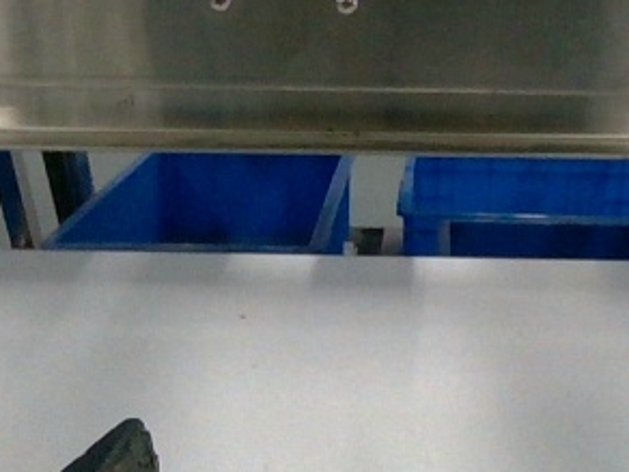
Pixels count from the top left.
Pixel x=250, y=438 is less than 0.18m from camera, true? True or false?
False

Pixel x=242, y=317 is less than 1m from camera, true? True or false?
True

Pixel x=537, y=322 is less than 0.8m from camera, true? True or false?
True

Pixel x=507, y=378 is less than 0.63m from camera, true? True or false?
True

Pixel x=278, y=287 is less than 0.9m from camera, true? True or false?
True

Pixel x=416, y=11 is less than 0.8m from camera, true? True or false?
True

